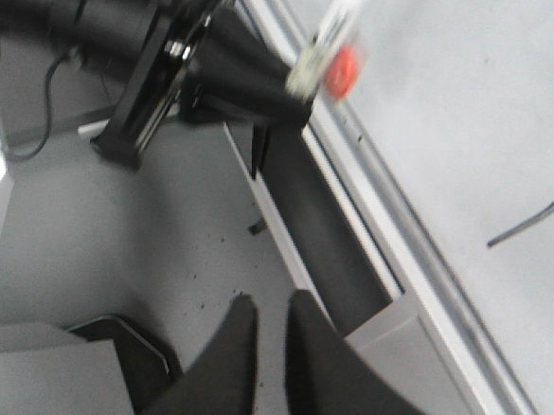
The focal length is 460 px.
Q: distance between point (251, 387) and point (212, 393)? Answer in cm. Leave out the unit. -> 1
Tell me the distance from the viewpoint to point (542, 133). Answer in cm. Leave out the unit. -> 21
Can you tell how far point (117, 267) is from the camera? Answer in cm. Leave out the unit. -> 119
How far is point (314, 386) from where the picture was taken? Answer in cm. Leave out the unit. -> 7
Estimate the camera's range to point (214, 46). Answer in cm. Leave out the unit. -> 23
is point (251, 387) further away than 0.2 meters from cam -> nope
